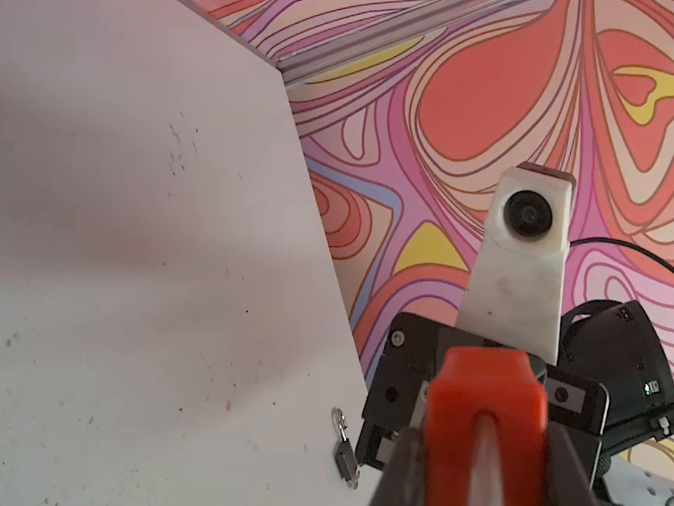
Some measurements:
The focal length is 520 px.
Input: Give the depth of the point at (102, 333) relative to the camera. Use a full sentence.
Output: The photo places the point at (102, 333) at a depth of 385 millimetres.
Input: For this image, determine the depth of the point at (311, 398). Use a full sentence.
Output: Seen from the camera, the point at (311, 398) lies at a depth of 617 millimetres.
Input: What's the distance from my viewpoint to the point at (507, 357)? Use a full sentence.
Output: Looking through the camera, the point at (507, 357) is about 100 millimetres away.
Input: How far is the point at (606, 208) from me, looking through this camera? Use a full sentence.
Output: Along the camera's viewing axis, the point at (606, 208) is 702 millimetres out.
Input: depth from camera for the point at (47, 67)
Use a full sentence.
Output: Measured from the camera, the point at (47, 67) is 400 millimetres away.
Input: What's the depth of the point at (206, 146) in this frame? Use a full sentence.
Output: In camera coordinates, the point at (206, 146) has a depth of 559 millimetres.
